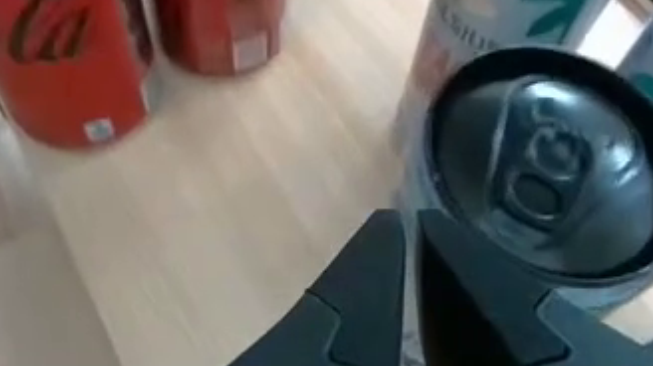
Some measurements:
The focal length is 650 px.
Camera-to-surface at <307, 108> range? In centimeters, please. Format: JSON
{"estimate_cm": 31.2}

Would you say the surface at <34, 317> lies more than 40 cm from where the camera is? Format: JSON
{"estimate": false}

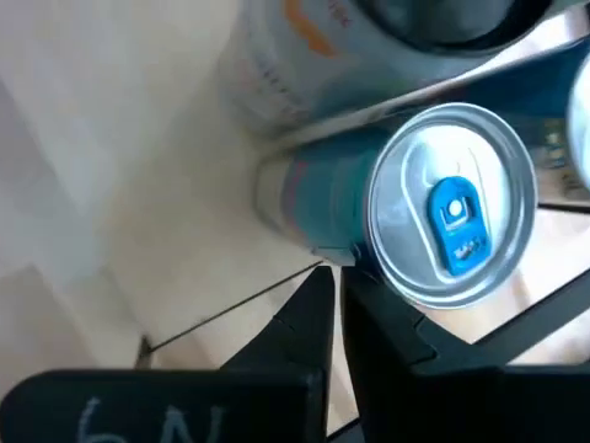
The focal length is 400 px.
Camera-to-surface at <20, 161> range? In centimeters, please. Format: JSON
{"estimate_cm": 22.9}

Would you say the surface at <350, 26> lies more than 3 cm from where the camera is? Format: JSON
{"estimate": true}

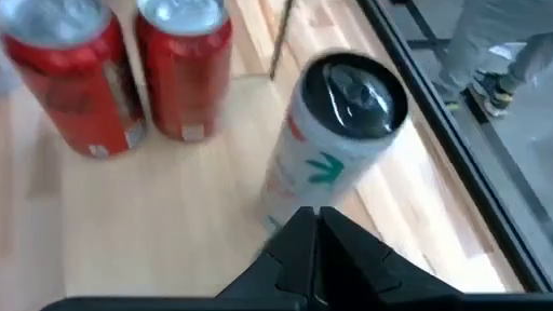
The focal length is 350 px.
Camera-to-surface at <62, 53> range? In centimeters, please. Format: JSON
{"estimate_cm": 19.6}

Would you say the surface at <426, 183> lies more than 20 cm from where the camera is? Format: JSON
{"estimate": true}

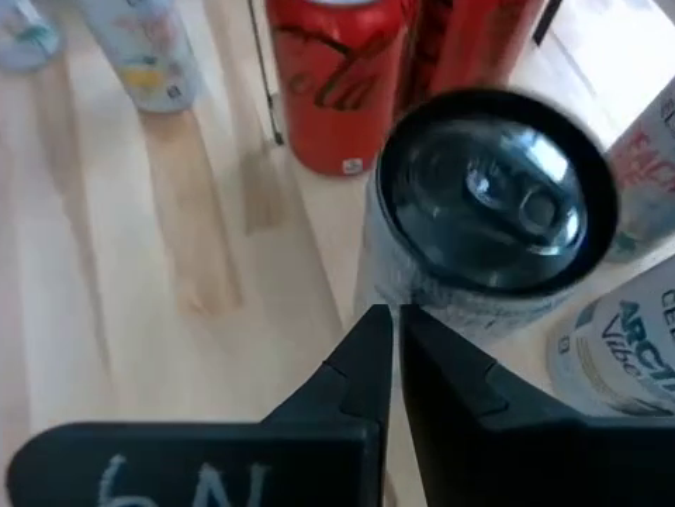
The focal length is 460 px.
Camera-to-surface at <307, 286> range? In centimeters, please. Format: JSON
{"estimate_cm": 30.4}

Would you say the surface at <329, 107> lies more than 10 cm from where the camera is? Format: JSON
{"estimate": true}

